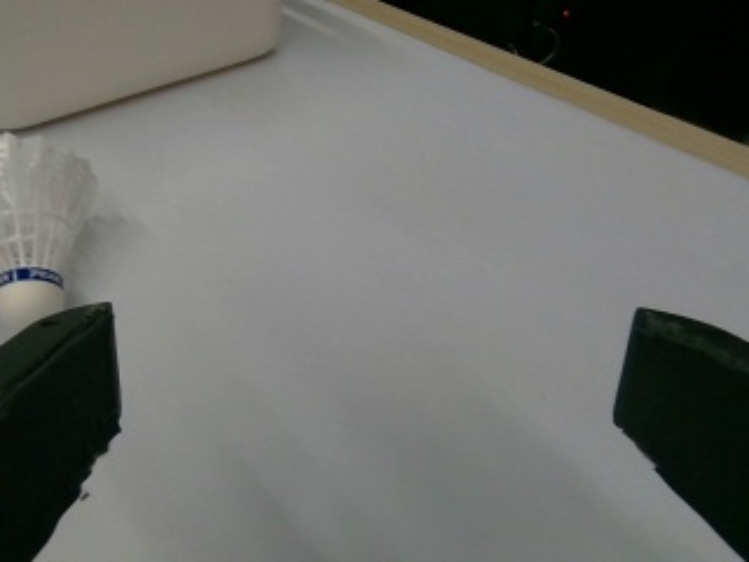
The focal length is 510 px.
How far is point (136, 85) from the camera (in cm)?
34.6
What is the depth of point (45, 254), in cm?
21.5
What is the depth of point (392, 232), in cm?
26.4
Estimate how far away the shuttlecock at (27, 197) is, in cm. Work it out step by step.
Real size ~ 7.2 cm
Opposite edges: (3, 135), (65, 294)
Size in the image = sqrt((65 - 3)**2 + (294 - 135)**2) = 171 px
Distance = focal length * real size / size in the image = 510 * 7.2 / 171 = 21.5 cm
